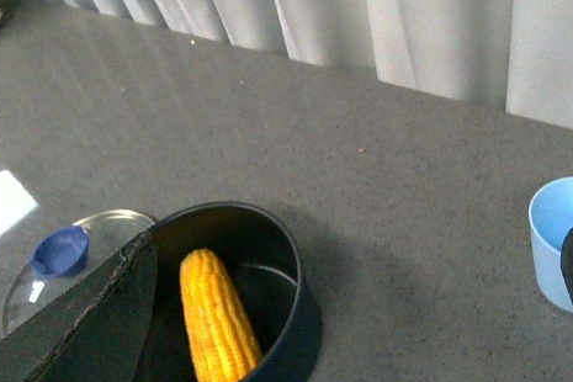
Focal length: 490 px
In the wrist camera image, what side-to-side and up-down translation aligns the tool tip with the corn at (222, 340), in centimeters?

7.6 centimeters left; 23.5 centimeters down

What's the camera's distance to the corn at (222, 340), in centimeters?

35.2 centimeters

